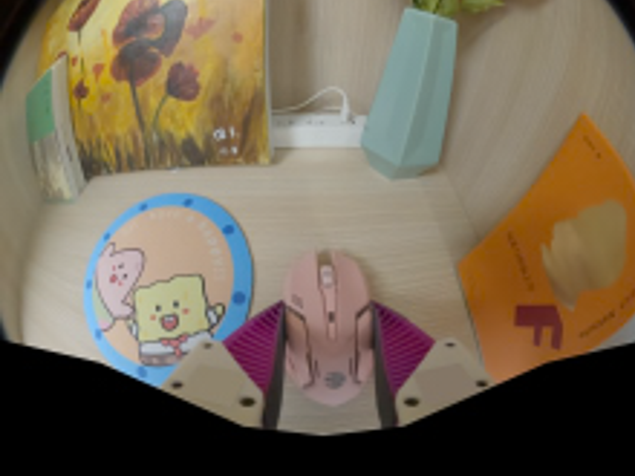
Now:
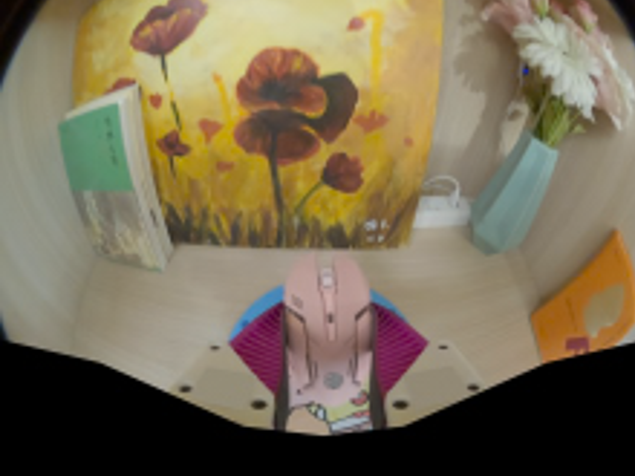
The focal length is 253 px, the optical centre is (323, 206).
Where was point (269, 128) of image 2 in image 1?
[129, 57]
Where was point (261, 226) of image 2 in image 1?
[132, 147]
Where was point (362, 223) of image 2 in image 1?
[210, 133]
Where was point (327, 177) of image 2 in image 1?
[170, 88]
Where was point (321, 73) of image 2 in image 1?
[161, 3]
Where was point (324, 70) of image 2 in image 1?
[163, 1]
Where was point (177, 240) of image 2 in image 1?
[88, 175]
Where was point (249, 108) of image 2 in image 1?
[118, 46]
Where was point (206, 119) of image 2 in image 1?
[96, 64]
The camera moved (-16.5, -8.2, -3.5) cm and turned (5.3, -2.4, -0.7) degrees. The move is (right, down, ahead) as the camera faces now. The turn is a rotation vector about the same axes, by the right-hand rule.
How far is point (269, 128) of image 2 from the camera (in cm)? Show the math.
In image 1: (129, 57)
Lens distortion: too large to triangulate
Depth by eye ≈ 24.5 cm
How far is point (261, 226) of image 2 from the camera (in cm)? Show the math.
In image 1: (132, 147)
Lens distortion: too large to triangulate
Depth by eye ≈ 31.0 cm
